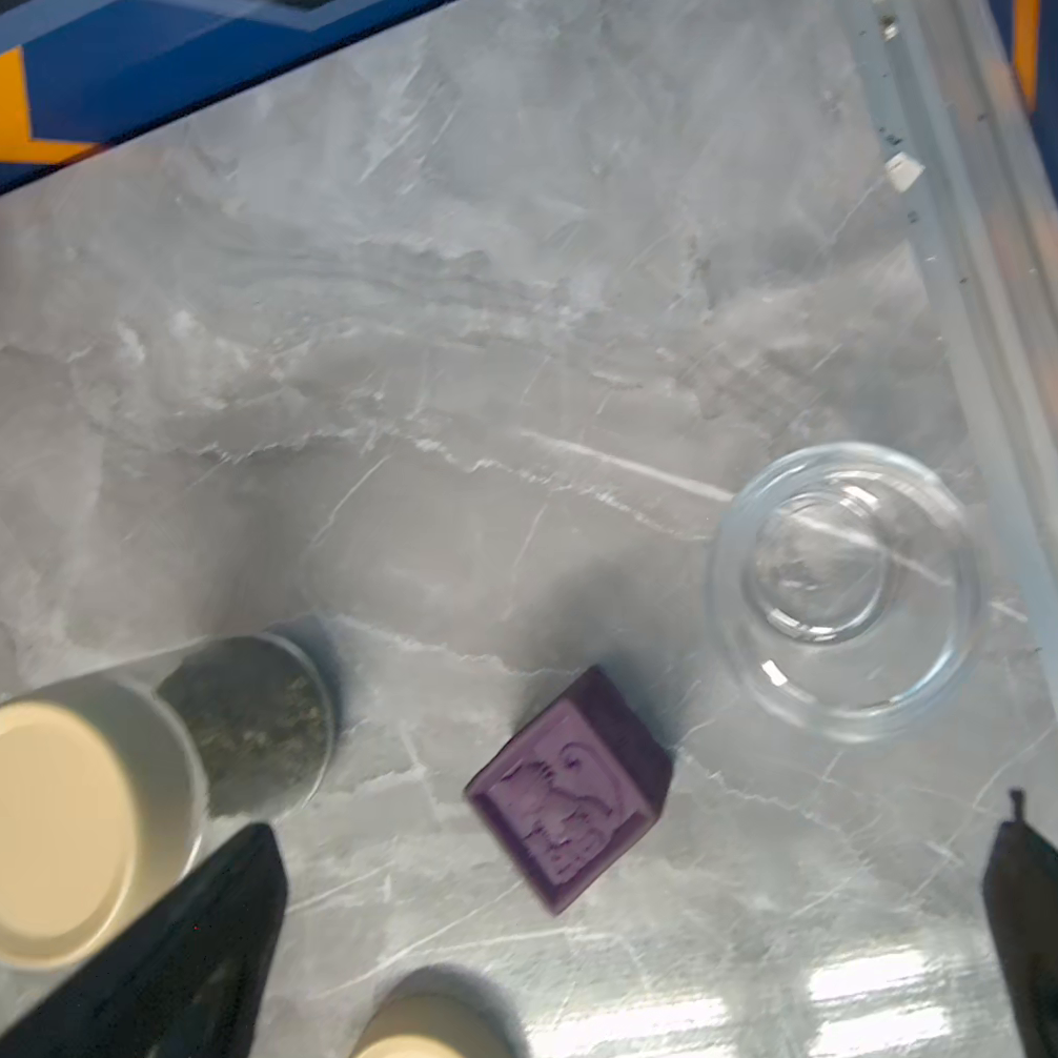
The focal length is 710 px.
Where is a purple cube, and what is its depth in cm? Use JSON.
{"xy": [567, 795], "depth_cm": 26.5}
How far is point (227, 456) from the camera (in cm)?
35.4
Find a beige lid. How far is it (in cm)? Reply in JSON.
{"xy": [434, 1054], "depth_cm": 30.4}
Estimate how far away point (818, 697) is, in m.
0.30
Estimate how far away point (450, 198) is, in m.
0.34
